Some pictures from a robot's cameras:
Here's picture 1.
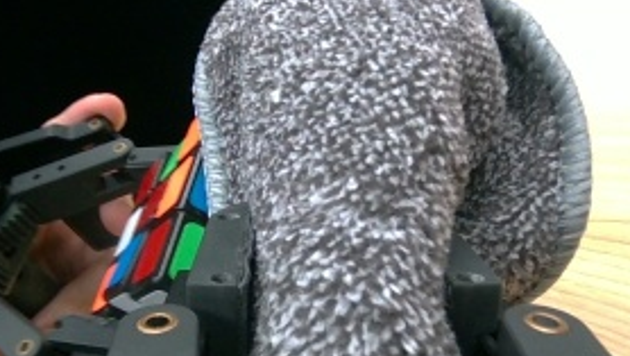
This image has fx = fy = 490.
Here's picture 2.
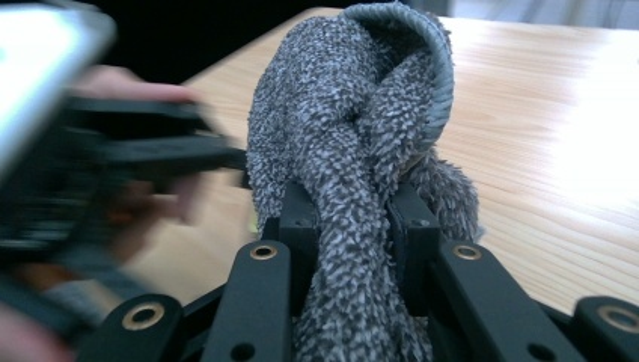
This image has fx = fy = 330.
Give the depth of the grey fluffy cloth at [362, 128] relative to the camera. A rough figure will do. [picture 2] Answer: 9cm
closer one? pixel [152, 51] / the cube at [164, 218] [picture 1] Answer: The cube at [164, 218]
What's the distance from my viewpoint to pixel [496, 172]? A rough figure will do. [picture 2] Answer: 28cm
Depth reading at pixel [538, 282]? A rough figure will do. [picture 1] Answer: 12cm
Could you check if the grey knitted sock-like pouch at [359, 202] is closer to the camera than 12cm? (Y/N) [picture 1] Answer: Y
